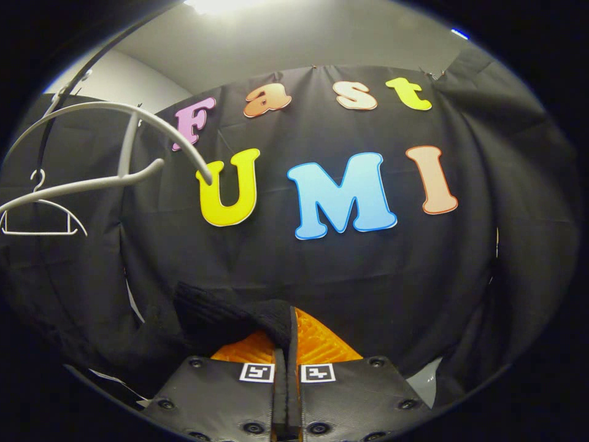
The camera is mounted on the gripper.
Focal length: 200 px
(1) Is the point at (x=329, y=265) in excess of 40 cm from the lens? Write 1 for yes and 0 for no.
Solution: 1
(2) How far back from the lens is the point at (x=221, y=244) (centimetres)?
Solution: Around 67.2 cm.
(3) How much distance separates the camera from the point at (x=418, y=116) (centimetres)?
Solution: Roughly 60.4 cm.
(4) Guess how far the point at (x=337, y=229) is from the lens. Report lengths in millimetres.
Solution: The point at (x=337, y=229) sits about 626 mm away.
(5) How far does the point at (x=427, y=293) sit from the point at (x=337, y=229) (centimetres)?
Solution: ~44.0 cm
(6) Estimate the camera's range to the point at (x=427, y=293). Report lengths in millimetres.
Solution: Close to 548 mm.
